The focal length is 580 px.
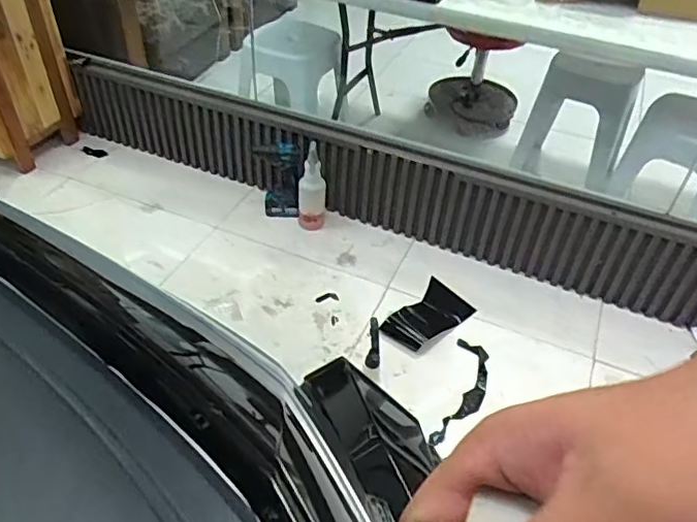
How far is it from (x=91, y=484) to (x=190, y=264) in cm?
157.8

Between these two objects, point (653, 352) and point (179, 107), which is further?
point (179, 107)

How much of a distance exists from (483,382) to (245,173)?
1225 mm

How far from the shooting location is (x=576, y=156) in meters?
2.411

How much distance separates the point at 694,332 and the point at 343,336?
3.210 feet

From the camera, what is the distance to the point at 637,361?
1.646 metres

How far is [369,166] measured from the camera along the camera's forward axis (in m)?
1.827

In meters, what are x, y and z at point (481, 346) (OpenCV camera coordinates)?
(0.366, 0.234, 1.611)

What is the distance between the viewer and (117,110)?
7.004ft

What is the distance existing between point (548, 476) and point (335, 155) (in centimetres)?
165.9

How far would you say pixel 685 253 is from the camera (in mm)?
1581

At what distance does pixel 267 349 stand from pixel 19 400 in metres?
1.362

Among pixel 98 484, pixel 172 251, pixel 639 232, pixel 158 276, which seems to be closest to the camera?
pixel 98 484

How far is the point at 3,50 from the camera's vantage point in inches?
70.75

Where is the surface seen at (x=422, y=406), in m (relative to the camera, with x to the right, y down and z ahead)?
(0.185, 0.364, 1.456)

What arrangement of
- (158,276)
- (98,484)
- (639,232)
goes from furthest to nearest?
1. (158,276)
2. (639,232)
3. (98,484)

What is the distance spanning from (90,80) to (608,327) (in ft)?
6.214

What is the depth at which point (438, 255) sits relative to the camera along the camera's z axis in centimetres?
186.5

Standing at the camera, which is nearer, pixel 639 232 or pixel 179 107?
pixel 639 232

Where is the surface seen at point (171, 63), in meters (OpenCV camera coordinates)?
(-0.735, -0.823, 2.426)

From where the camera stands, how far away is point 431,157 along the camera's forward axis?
5.812 feet

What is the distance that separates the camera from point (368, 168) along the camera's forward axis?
183.3cm

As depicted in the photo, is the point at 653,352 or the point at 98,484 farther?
the point at 653,352
